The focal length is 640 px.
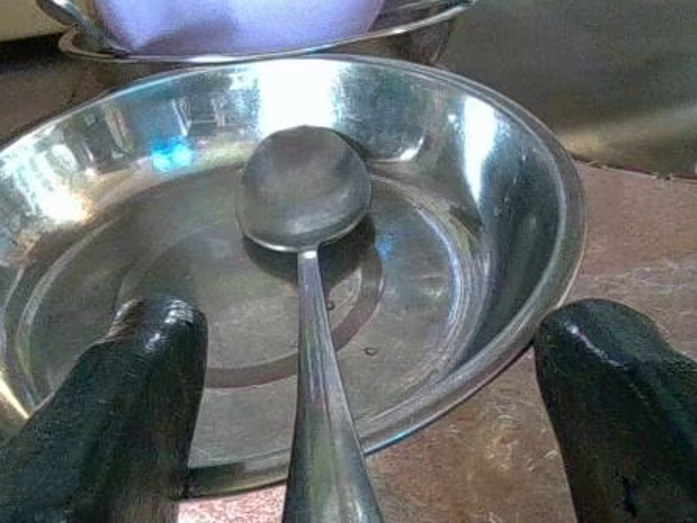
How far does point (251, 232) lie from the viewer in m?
0.18

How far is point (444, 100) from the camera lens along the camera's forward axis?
18.7 cm

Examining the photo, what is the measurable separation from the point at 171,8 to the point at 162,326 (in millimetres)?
171

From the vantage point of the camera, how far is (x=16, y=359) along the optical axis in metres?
0.15

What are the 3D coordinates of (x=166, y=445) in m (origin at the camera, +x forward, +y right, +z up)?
(0.078, -0.023, -0.024)

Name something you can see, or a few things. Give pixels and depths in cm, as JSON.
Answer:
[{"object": "long steel spoon", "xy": [306, 237], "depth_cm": 17.2}, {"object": "shallow round polished steel dish", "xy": [480, 220], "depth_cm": 17.2}]

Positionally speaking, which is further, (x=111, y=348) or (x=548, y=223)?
(x=548, y=223)

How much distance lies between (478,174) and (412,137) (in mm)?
28

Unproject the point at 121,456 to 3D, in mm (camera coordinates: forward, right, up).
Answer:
(63, -23, -20)

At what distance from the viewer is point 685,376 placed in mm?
74

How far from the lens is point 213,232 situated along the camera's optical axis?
18.8 centimetres

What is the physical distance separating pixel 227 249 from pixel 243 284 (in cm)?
1.6

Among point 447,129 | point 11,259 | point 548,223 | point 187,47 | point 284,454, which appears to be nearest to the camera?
point 284,454

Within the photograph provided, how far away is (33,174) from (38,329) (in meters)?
0.05

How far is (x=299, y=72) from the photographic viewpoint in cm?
20.9

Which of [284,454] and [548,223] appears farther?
[548,223]

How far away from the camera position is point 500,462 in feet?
0.42

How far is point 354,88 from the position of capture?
204mm
